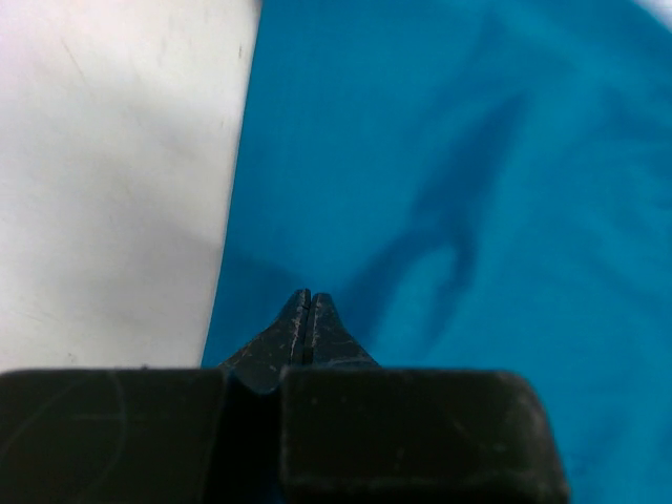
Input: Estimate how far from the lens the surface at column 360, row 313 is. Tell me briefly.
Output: 16.9 cm.
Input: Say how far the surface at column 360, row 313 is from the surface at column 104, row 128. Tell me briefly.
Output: About 11.8 cm apart.
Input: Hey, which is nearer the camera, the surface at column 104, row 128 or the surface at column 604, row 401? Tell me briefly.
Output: Should be the surface at column 104, row 128.
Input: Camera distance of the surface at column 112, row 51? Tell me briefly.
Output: 14.2 cm, roughly.
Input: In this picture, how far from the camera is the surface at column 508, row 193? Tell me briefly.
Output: 17.2 cm.
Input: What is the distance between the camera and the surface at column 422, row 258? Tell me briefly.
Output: It's about 17.1 cm away.
